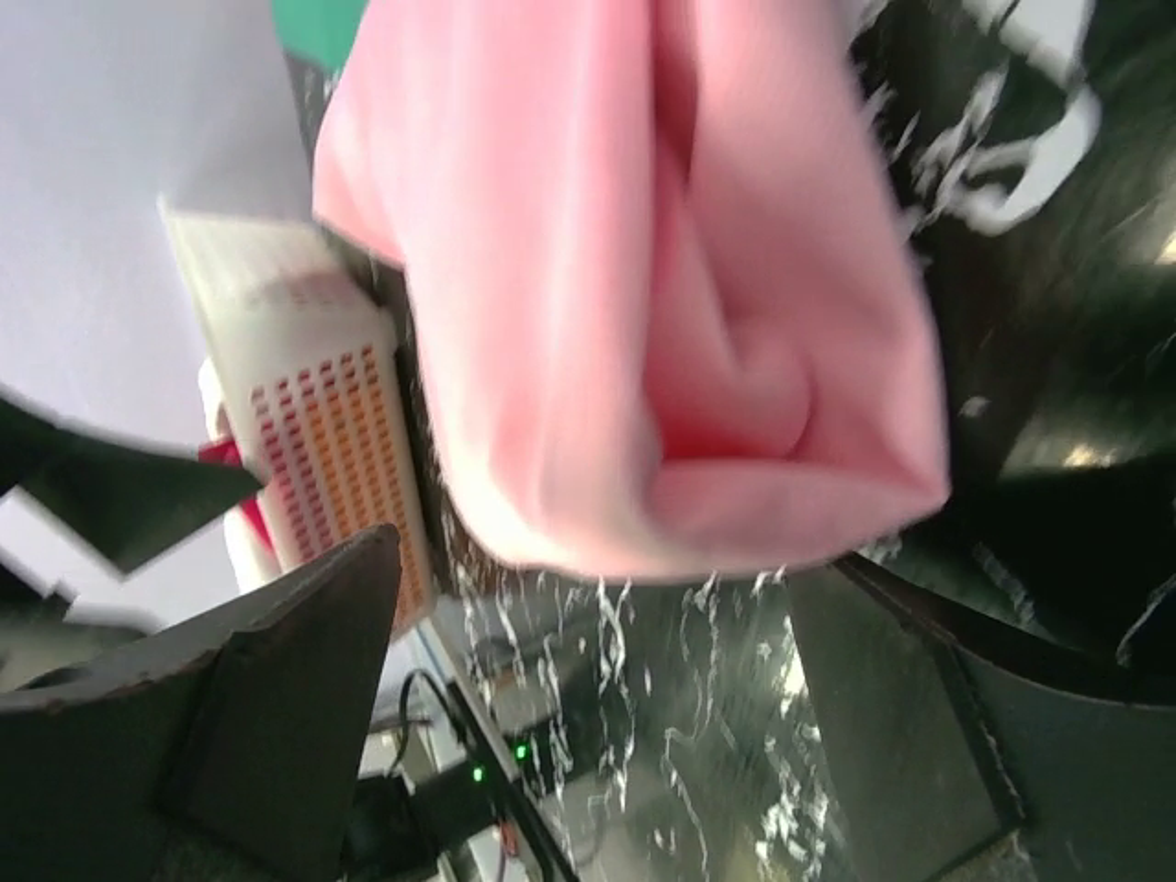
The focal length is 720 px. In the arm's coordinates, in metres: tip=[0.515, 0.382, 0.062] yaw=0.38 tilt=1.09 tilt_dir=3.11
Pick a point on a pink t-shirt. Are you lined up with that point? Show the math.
Pink t-shirt: pixel (644, 276)
Spot straight below the gripper: (767, 478)
Error right in the image ≈ 0.014 m, ignoring height (the point only appears left of the landing spot because of the viewpoint)
Error up in the image ≈ 0.058 m
Image right, in the arm's axes = (cos(yaw), sin(yaw)) = (cos(0.38), sin(0.38)) = (0.929, 0.371)
Image up, in the arm's axes = (-sin(yaw), cos(yaw)) = (-0.371, 0.929)
Move = error right × image right + error up × image up = 0.014 × (0.929, 0.371) + 0.058 × (-0.371, 0.929) = (-0.009, 0.059) m
Target = tip + move = (0.515, 0.382) + (-0.009, 0.059) = (0.506, 0.441) m
Distance to move = √((-0.009)² + 0.059²) = 0.060 m
Lined up (within 0.02 m)? 0.060 ≥ 0.02, so no
